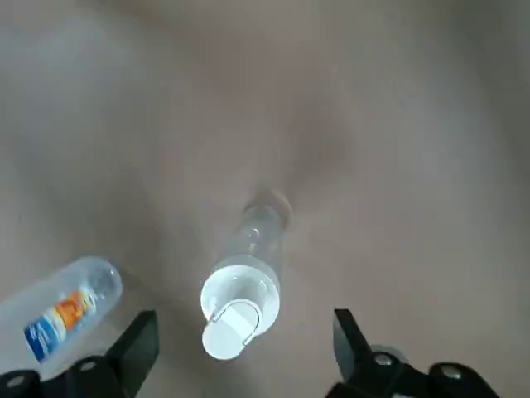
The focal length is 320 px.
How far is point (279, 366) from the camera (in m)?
0.50
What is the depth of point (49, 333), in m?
0.33
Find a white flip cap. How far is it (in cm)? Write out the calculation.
Location: (230, 329)
Endpoints: (209, 354), (253, 302)
Apparent size = √((253 − 209)² + (354 − 302)²) = 68 px
True size ≈ 4.5 cm
Depth = focal length × true size ÷ apparent size = 320 × 4.5 ÷ 68 = 21.2 cm
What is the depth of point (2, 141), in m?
0.46
